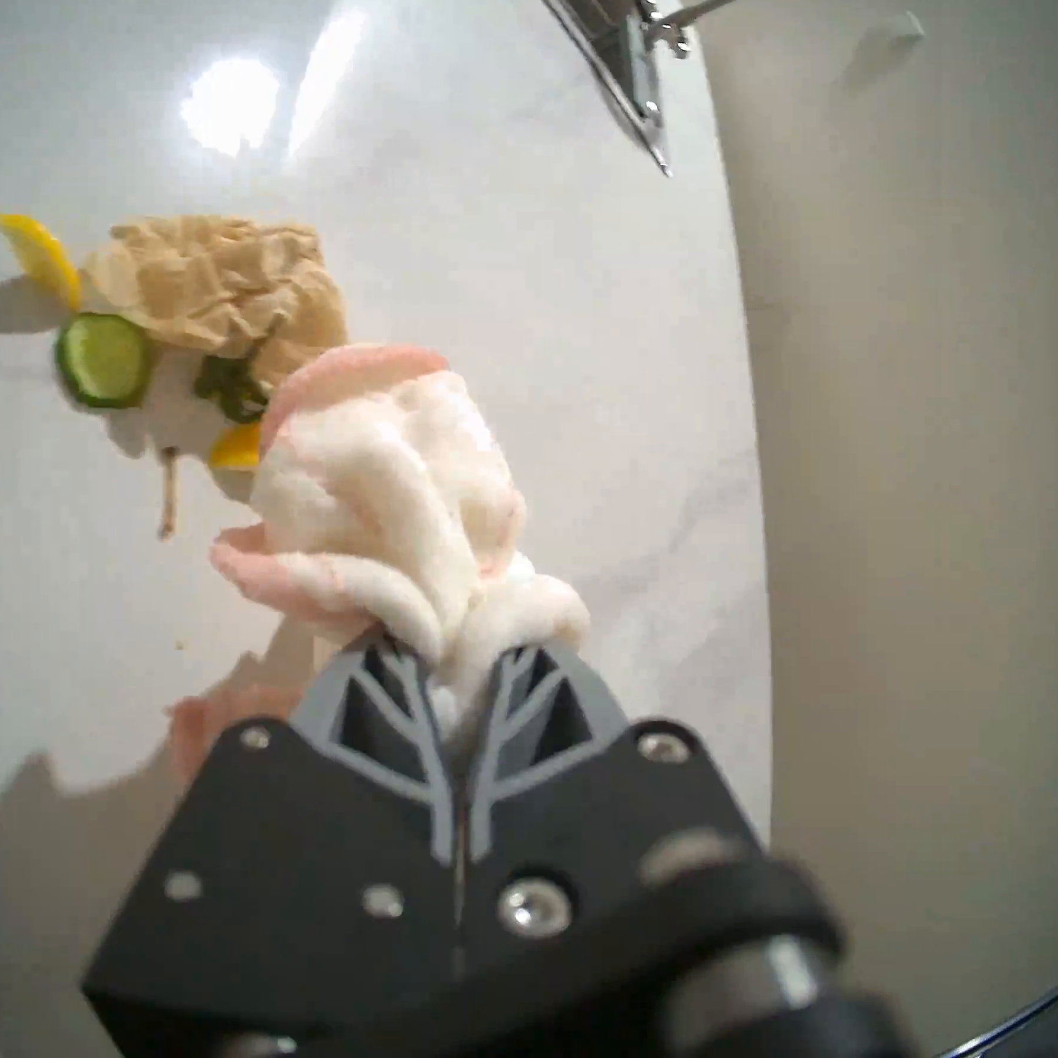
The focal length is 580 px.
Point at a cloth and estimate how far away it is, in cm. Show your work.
Location: (393, 507)
Endpoints: (274, 609), (508, 464)
Apparent size = sqrt((508 - 274)**2 + (609 - 464)**2) = 275 px
Actual size ~ 5.0 cm
Depth = focal length * actual size / apparent size = 580 * 5.0 / 275 = 10.5 cm
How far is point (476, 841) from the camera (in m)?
0.059
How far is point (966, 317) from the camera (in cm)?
73.4
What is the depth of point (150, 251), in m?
0.180
